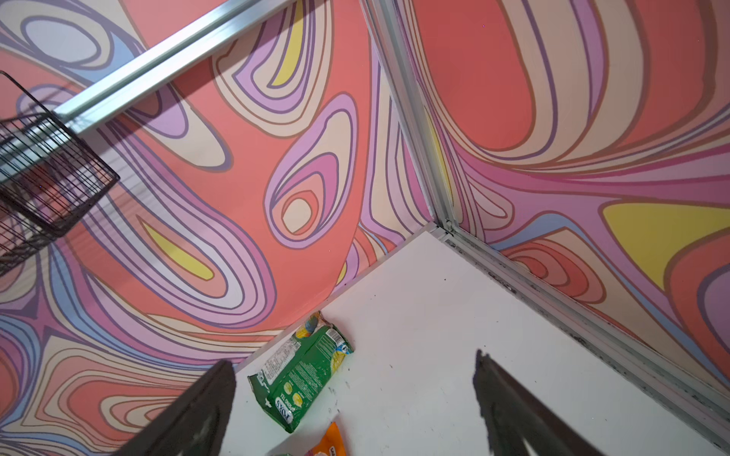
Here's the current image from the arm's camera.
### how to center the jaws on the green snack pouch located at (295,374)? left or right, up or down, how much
9.6 cm to the left and 29.7 cm down should do it.

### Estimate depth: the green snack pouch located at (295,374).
Close to 41.6 cm.

